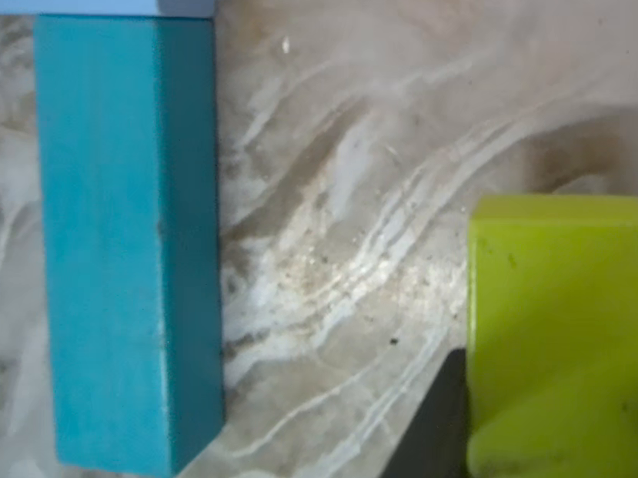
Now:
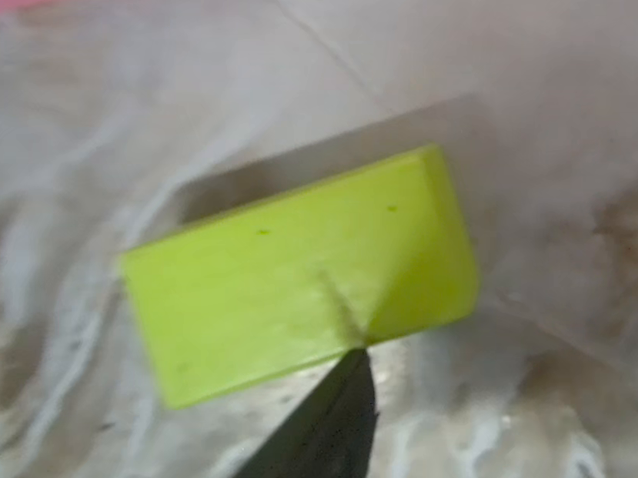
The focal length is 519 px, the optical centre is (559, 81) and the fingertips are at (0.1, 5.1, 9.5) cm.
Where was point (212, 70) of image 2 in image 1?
[592, 31]
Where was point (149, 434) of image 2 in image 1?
[429, 362]
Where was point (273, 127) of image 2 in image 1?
out of view
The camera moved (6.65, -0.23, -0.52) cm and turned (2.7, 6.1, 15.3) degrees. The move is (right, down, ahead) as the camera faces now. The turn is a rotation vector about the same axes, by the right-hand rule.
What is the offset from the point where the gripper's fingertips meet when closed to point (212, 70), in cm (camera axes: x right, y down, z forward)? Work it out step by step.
Same point in image 1: (592, 31)
Lens distortion: small
Corrected for the turn = (592, 31) rotated by (-2.7, -6.1, -15.3) degrees = (526, 56)
Parallax in x = 526 - 212 = 314 px
Pixels from centre = 526 - 559 = -33 px
Depth = (focal length × move right - pixels from centre × move ahead) / parallax = (519 × 6.65 - (-33) × (-0.52)) / 314 = (3451.35 - 17.16) / 314 = 3434.19 / 314 = 10.9 cm
Right of the camera = (x - centre x) × depth / focal length = (212 - 559) × 10.9 / 519 = -7.3 cm
Down from the camera = (y - centre y) × depth / focal length = (70 - 81) × 10.9 / 519 = -0.2 cm
Offset = (right, down, depth) - fingertips = (-7.3, -0.2, 10.9) - (0.1, 5.1, 9.5) = (-7.4, -5.3, 1.4) cm
Between the fingers? no
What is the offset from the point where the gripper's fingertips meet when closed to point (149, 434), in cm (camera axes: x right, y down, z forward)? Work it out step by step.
Same point in image 1: (429, 362)
Lens distortion: small
Corrected for the turn = (429, 362) rotated by (-2.7, -6.1, -15.3) degrees = (452, 436)
Parallax in x = 452 - 149 = 303 px
Pixels from centre = 452 - 559 = -107 px
Depth = (focal length × move right - pixels from centre × move ahead) / parallax = (519 × 6.65 - (-107) × (-0.52)) / 303 = (3451.35 - 55.64) / 303 = 3395.71 / 303 = 11.2 cm
Right of the camera ≈ -8.9 cm
Down from the camera ≈ 7.1 cm
Offset = (right, down, depth) - fingertips = (-8.9, 7.1, 11.2) - (0.1, 5.1, 9.5) = (-9.0, 2.0, 1.7) cm
Between the fingers? no
